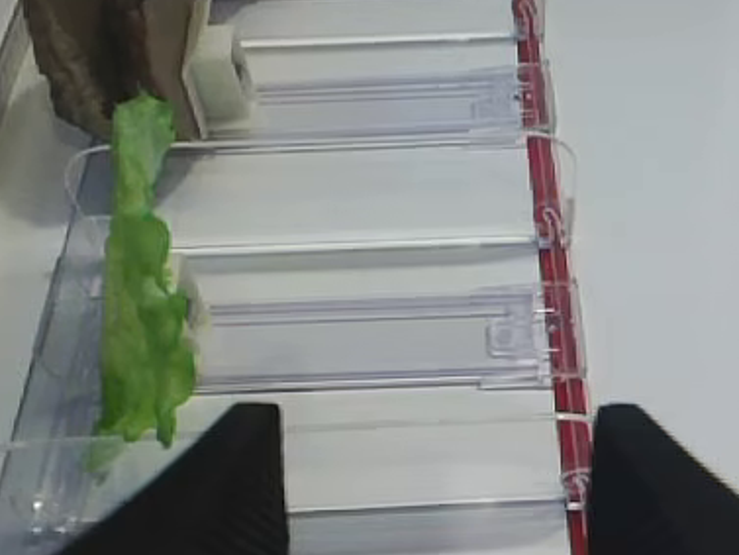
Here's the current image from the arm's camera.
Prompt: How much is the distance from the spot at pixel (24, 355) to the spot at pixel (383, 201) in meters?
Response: 0.142 m

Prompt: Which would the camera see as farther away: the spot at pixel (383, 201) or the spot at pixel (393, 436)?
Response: the spot at pixel (383, 201)

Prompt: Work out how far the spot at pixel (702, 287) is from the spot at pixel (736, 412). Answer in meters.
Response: 0.051 m

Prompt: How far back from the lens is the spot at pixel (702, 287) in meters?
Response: 0.342 m

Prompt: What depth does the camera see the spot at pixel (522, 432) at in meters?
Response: 0.314 m

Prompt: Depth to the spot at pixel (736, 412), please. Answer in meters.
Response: 0.311 m

